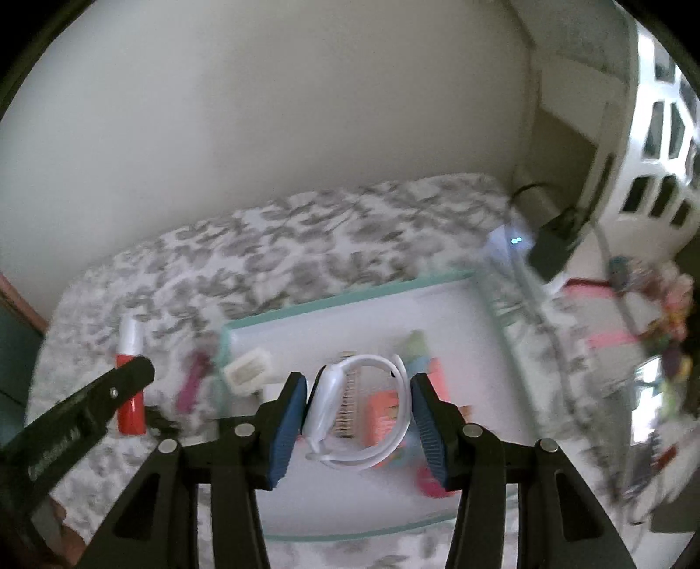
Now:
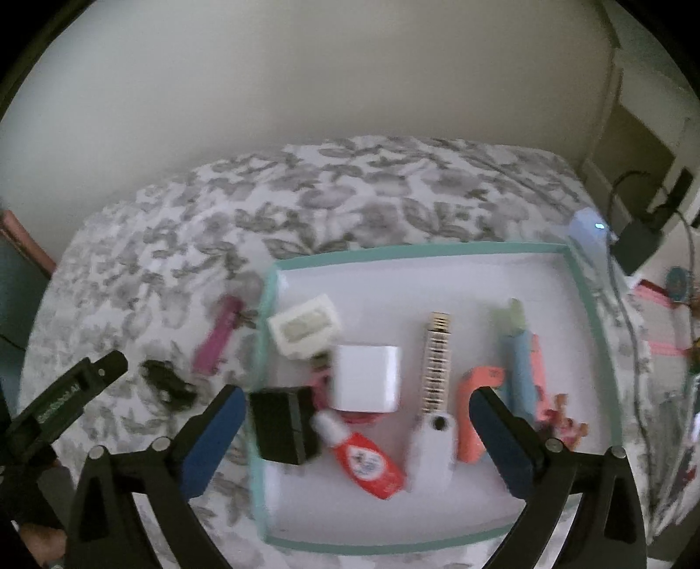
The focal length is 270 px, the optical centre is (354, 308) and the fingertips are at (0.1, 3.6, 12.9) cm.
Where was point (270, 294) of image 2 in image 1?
[224, 350]
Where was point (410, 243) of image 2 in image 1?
[329, 294]
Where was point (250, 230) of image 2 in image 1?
[209, 295]
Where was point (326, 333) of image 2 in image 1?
[263, 375]
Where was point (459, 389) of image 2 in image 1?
[367, 408]
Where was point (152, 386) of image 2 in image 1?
[145, 425]
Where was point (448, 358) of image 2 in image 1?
[353, 386]
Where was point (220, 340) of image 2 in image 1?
[193, 387]
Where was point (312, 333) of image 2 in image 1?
[253, 376]
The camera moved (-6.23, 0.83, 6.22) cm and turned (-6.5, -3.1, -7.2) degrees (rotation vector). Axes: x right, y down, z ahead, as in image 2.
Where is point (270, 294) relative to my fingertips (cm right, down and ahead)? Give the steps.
Match in image 1: (224, 350)
Lens distortion: too large to triangulate
Depth by eye ≈ 22.3 cm
Right of the camera ≈ -7.2 cm
Down from the camera ≈ -1.2 cm
Offset = (right, down, depth) - fingertips = (-7.2, -1.2, 22.3) - (0.1, 3.6, 12.9) = (-7.3, -4.8, 9.4) cm
Between the fingers? no
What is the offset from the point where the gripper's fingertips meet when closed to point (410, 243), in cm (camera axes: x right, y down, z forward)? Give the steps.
Match in image 1: (329, 294)
Lens distortion: small
Corrected for the turn = (329, 294) rotated by (6.5, 3.1, 7.2) degrees = (347, 261)
Parallax in x = 347 - 410 = -63 px
Pixels from centre = 347 - 354 = -7 px
Depth = (focal length × move right - pixels from centre × move ahead) / parallax = (270 × (-6.23) - (-7) × 6.22) / (-63) = (-1682.1 - (-43.54)) / (-63) = -1638.56 / (-63) = 26.0 cm
Right of the camera ≈ 5.5 cm
Down from the camera ≈ -6.5 cm
Offset = (right, down, depth) - fingertips = (5.5, -6.5, 26.0) - (0.1, 3.6, 12.9) = (5.4, -10.1, 13.1) cm
Between the fingers? no
